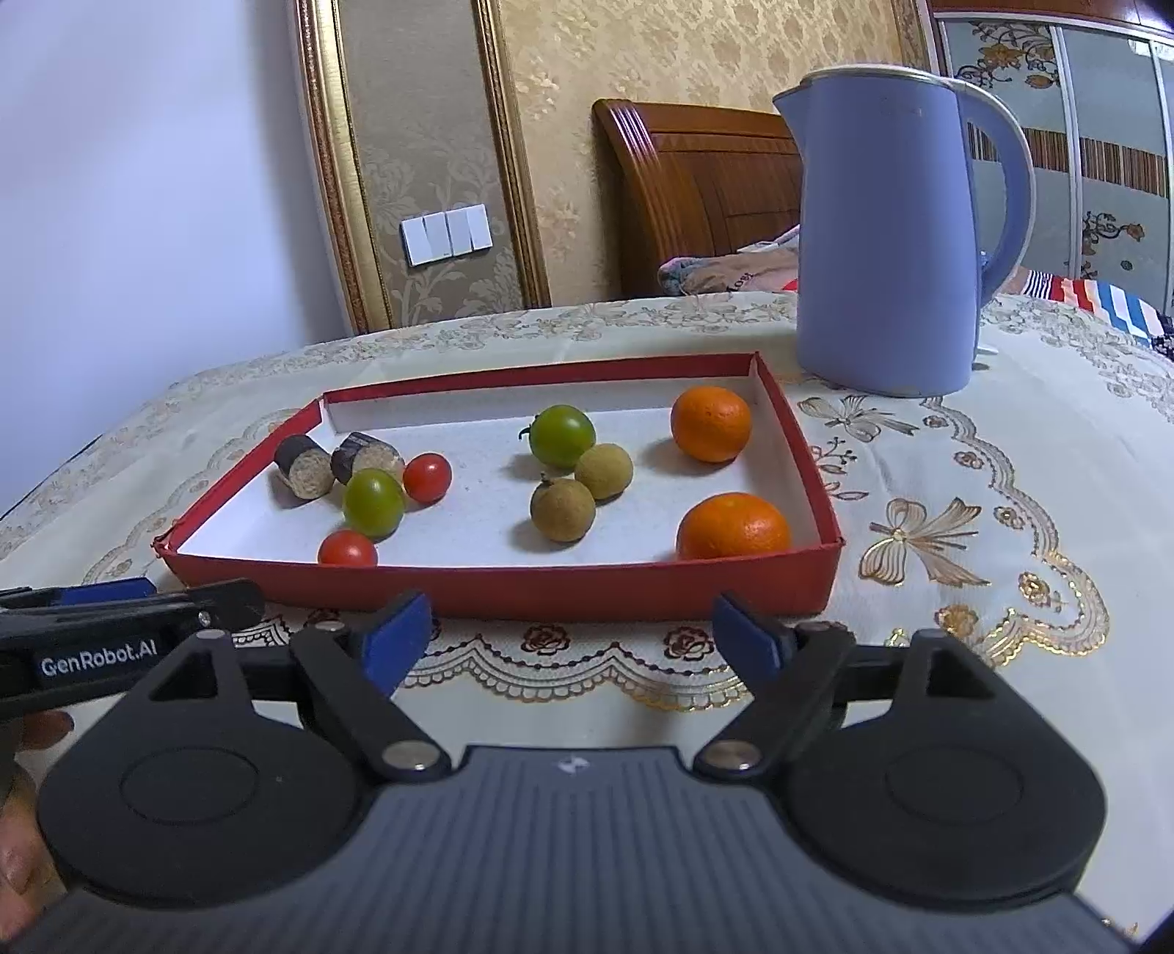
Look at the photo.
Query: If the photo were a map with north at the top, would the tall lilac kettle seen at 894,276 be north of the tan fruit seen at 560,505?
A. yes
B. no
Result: A
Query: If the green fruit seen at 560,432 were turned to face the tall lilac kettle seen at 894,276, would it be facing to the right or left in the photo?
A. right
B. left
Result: A
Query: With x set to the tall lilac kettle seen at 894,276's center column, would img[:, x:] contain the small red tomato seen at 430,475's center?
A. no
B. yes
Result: A
